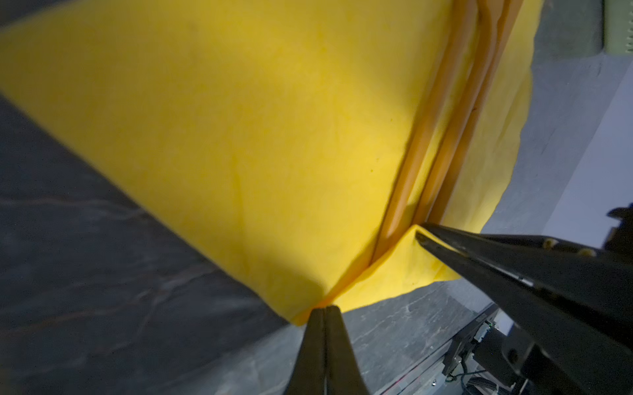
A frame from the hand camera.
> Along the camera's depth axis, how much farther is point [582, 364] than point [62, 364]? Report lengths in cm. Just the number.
2.3
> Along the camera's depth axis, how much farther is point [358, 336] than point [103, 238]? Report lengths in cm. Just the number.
8.8
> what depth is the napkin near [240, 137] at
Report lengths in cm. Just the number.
5.9
